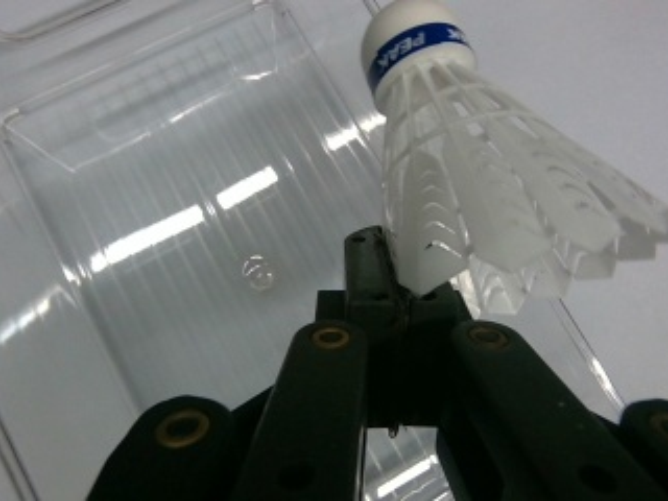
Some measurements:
1. What is the depth value of the tray @ x=107, y=209?
A: 6.4 cm
B: 14.1 cm
C: 9.5 cm
D: 20.9 cm
D: 20.9 cm
2. what is distance between the tray @ x=107, y=209 and the spot at x=608, y=80
A: 25.9 cm
B: 9.6 cm
C: 15.8 cm
D: 5.8 cm
A: 25.9 cm
3. What's nearer the camera in this picture, the spot at x=161, y=303 or the spot at x=305, y=385?
A: the spot at x=161, y=303
B: the spot at x=305, y=385
B: the spot at x=305, y=385
4. I need to know: is the spot at x=24, y=399 over 9 cm from the camera?
A: No
B: Yes
B: Yes
5. The spot at x=97, y=19 is how far from the camera?
A: 63.2 cm
B: 22.3 cm
C: 37.5 cm
B: 22.3 cm
6. What distance separates the spot at x=216, y=391 from the camera?
A: 31.4 cm
B: 19.9 cm
B: 19.9 cm
7. How far from the camera would you say the spot at x=608, y=80 is?
A: 15.1 cm
B: 9.7 cm
C: 23.4 cm
C: 23.4 cm
8. please estimate depth for the spot at x=330, y=101
A: 22.3 cm
B: 58.2 cm
C: 36.0 cm
A: 22.3 cm
